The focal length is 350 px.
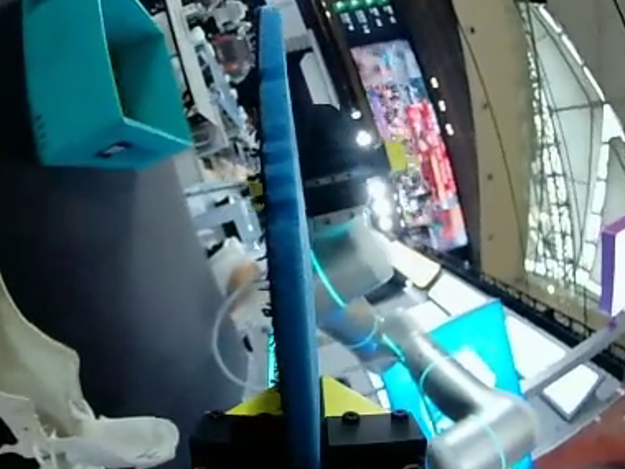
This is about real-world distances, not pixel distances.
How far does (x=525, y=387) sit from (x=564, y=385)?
3.836 feet

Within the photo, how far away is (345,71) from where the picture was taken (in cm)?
620.5

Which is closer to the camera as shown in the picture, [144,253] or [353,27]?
[144,253]

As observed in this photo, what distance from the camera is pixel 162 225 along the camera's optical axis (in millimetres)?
743

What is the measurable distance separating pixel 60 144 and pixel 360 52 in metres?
6.822

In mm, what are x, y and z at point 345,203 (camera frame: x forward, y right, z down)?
(340, 32, -30)

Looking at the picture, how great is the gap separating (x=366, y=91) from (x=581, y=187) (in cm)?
423.8

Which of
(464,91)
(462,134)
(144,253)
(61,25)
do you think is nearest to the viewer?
(61,25)

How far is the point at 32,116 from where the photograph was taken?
33.0 centimetres

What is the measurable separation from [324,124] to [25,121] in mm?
385

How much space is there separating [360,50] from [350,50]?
0.195 metres

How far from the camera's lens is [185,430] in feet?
1.637

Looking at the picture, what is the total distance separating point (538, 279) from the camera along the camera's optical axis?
510.8cm

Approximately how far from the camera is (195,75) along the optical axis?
6.865ft

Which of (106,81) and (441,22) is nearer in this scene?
(106,81)

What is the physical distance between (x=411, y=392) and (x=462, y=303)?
153.95 inches

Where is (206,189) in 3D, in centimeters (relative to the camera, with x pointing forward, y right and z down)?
(272.1, -85.2, -37.0)

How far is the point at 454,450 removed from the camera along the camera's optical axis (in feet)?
1.339

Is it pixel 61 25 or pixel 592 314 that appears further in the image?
pixel 592 314

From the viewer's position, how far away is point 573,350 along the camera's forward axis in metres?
1.774

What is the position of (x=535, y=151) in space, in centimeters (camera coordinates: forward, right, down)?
(501.4, 383.1, -146.1)

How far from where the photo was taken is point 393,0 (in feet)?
19.189

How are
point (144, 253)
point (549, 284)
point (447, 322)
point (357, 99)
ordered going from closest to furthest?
point (144, 253) < point (447, 322) < point (549, 284) < point (357, 99)
